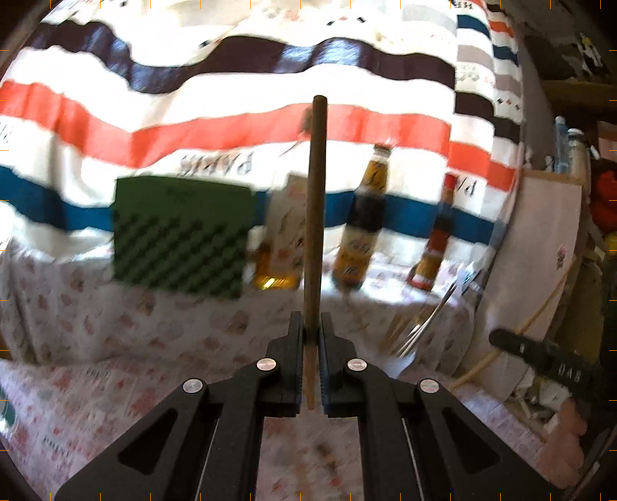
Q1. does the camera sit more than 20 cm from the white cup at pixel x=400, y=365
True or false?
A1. true

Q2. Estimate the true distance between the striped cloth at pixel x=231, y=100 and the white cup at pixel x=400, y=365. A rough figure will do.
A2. It comes to 45 cm.

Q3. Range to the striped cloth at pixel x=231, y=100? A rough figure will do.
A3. Its depth is about 27 cm.

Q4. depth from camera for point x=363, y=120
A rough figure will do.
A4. It's roughly 32 cm from the lens.

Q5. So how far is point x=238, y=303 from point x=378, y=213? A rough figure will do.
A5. Somewhere around 25 cm.

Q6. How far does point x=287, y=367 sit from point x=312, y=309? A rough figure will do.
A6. It's about 3 cm.

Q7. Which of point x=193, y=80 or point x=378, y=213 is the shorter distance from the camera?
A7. Going with point x=193, y=80.

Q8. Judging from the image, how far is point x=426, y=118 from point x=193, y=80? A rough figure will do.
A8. 34 cm

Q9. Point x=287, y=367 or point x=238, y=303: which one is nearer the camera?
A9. That would be point x=287, y=367.

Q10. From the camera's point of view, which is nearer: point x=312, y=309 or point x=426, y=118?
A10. Point x=312, y=309, it seems.

